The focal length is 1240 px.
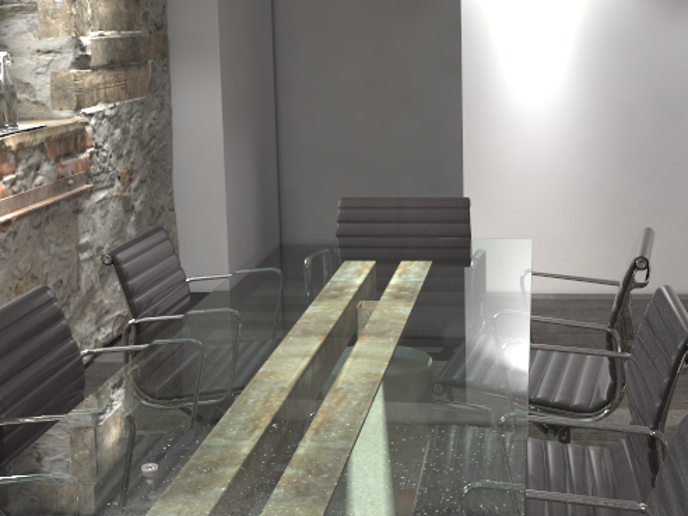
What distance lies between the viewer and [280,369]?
2759 mm

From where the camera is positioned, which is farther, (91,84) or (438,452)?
(91,84)

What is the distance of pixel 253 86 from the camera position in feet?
24.3

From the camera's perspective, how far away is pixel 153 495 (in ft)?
6.75

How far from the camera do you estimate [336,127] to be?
796cm

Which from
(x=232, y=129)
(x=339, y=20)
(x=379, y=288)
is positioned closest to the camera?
(x=379, y=288)

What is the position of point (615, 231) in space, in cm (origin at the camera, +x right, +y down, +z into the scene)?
(143, -14, 646)

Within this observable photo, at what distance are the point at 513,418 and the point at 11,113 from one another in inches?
120

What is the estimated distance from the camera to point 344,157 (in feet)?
26.2

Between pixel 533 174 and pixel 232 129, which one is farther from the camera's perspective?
pixel 232 129

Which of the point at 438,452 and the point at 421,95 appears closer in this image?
the point at 438,452

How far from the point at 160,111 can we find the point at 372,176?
1.90 meters

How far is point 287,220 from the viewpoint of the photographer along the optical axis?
26.7 ft

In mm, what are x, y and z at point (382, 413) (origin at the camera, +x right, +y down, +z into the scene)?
(76, 302, 2437)

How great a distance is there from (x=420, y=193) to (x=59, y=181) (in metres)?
3.32

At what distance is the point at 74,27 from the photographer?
5.32 m

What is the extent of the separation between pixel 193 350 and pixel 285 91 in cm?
519

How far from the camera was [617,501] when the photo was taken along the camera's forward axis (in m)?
2.09

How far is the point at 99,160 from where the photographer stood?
562cm

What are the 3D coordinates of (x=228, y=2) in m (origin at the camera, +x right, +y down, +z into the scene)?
(-0.63, -1.41, 6.78)

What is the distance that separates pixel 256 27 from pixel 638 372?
16.7 feet

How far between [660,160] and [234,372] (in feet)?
13.6

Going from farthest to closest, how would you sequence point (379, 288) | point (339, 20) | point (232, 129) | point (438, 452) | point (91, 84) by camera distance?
point (339, 20)
point (232, 129)
point (91, 84)
point (379, 288)
point (438, 452)
